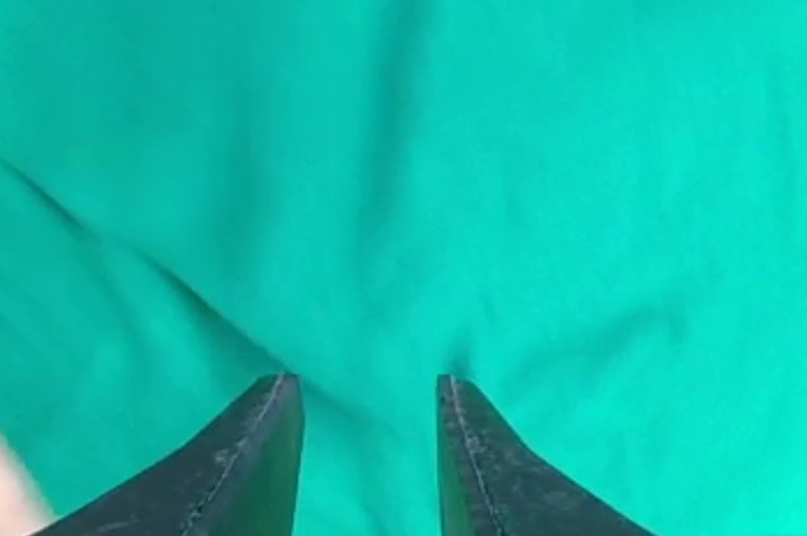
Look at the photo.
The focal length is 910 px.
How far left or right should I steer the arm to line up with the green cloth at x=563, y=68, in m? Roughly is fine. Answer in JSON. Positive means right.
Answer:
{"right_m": 0.05}
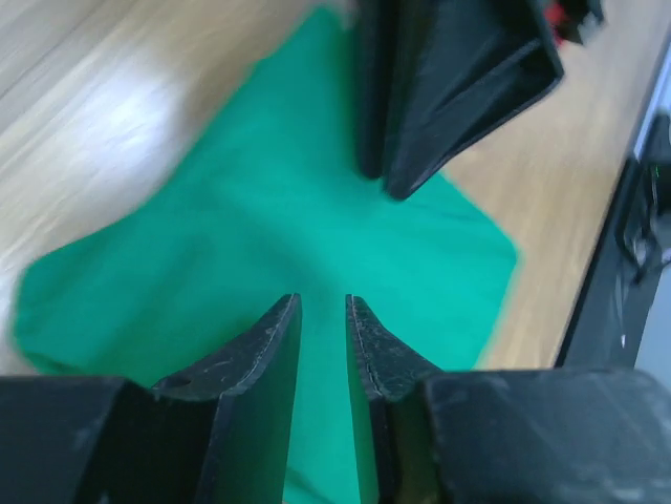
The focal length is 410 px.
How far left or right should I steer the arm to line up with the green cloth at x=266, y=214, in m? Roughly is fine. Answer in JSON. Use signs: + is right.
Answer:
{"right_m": -0.03}
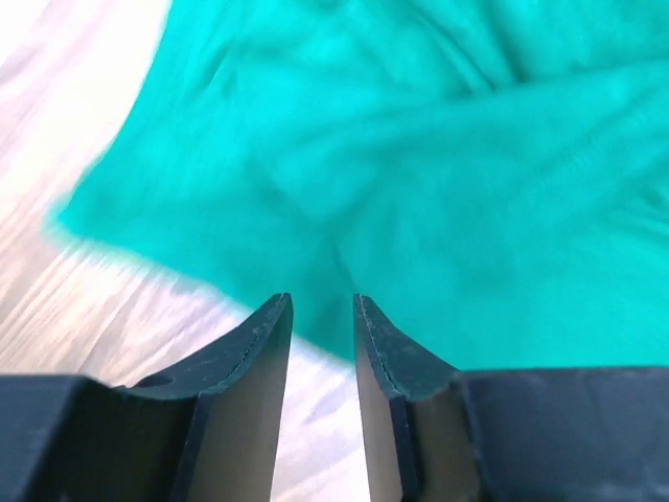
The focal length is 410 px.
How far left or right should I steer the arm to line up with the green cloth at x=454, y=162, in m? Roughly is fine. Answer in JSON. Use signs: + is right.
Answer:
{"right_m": 0.05}
